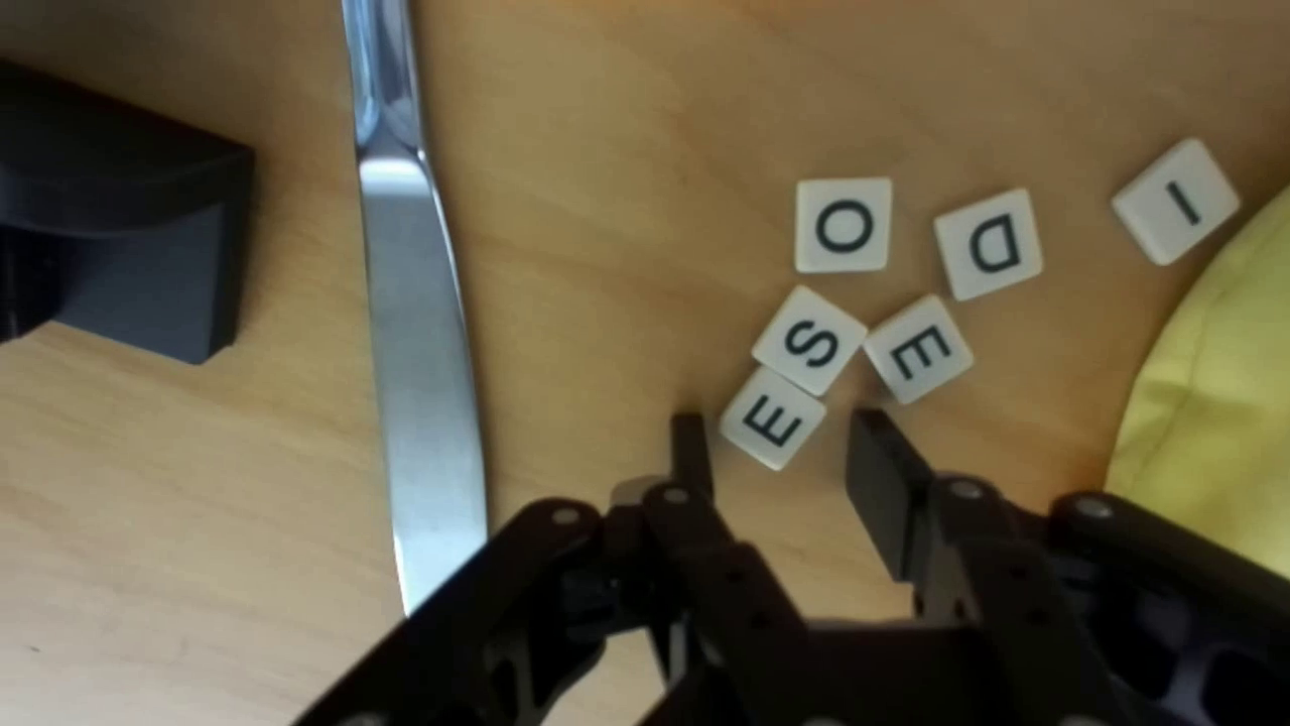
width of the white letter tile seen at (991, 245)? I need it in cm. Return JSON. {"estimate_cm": 1.9}
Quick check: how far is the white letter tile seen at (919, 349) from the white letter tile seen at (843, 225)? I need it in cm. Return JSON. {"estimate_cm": 3.2}
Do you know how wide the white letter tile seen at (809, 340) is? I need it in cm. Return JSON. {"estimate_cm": 1.9}
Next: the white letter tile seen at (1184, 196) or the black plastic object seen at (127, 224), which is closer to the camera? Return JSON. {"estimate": "black plastic object"}
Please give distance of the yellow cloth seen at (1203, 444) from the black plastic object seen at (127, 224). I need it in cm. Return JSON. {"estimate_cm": 20.1}
